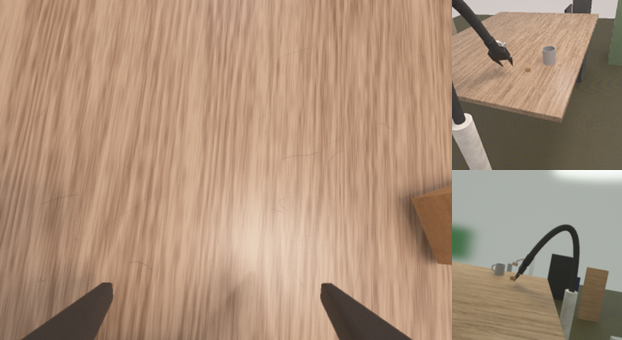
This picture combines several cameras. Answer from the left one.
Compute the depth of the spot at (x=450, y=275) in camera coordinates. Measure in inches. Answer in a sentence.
As far as I can tell, the spot at (x=450, y=275) is 5.9 inches from the camera.
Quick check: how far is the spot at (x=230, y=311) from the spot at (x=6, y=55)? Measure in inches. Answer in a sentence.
The Euclidean distance from the spot at (x=230, y=311) to the spot at (x=6, y=55) measures 5.2 inches.
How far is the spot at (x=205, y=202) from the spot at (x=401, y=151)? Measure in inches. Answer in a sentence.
A string stretched from the spot at (x=205, y=202) to the spot at (x=401, y=151) would measure 3.6 inches.
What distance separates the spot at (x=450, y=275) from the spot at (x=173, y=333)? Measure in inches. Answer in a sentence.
The estimated distance from the spot at (x=173, y=333) to the spot at (x=450, y=275) is 4.7 inches.
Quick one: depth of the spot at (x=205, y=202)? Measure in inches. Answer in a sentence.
The range from the camera to the spot at (x=205, y=202) is 5.4 inches.
